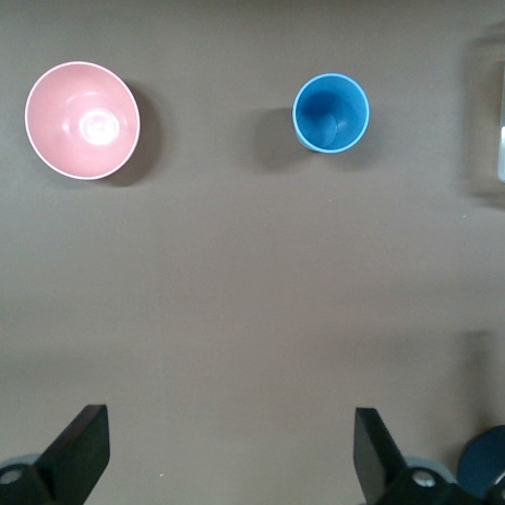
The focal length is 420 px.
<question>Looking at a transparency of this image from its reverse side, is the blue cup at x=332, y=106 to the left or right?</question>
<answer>left</answer>
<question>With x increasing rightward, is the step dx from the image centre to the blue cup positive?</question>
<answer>yes</answer>
